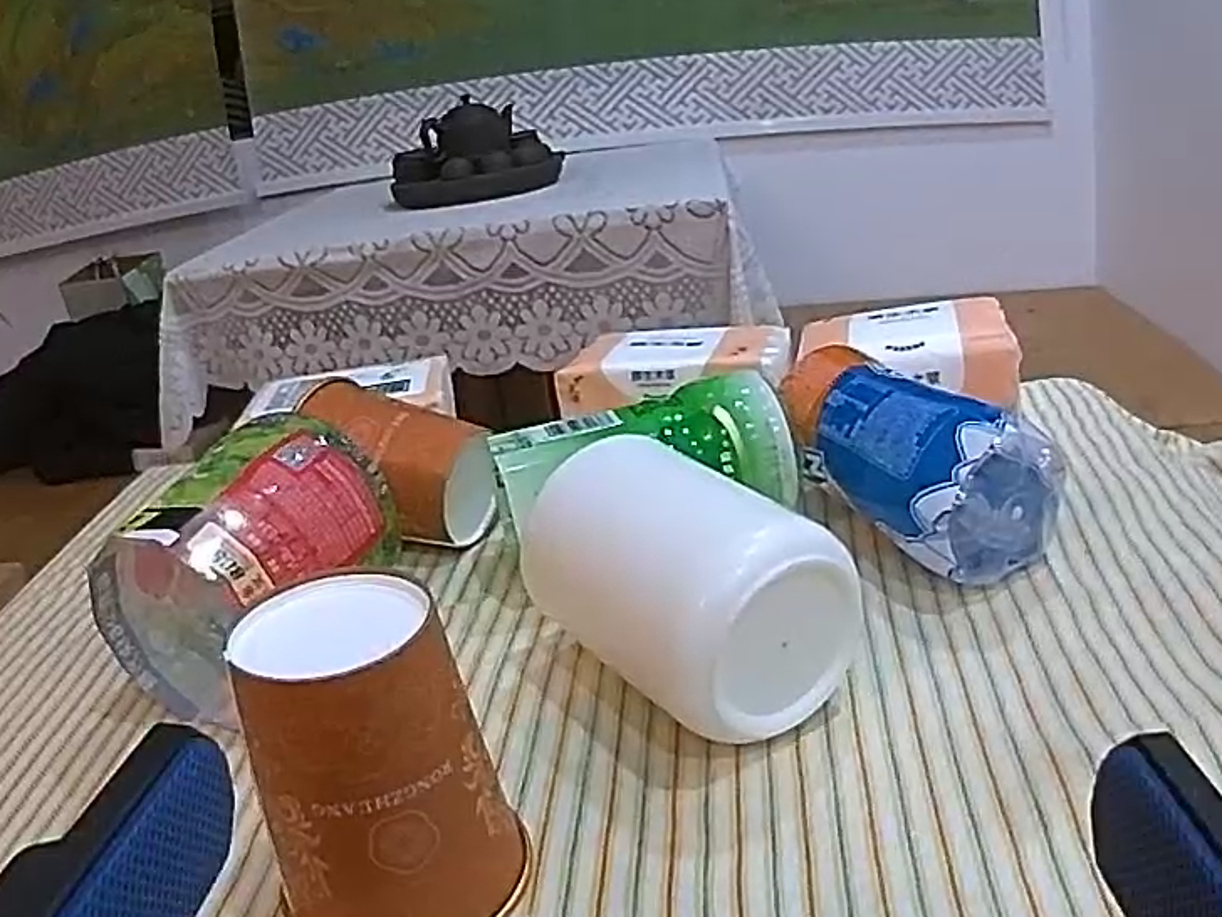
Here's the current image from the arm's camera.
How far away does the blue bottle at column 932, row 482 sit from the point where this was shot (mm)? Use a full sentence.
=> In this image, the depth of the blue bottle at column 932, row 482 is roughly 359 millimeters.
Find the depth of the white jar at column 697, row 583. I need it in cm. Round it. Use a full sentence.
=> The camera is separated from the white jar at column 697, row 583 by 28 centimeters.
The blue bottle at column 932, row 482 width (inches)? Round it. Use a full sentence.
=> The width across the blue bottle at column 932, row 482 works out to 2 inches.
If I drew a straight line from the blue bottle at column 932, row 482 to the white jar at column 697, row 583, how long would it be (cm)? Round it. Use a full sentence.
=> The actual distance between the blue bottle at column 932, row 482 and the white jar at column 697, row 583 is close to 12 centimeters.
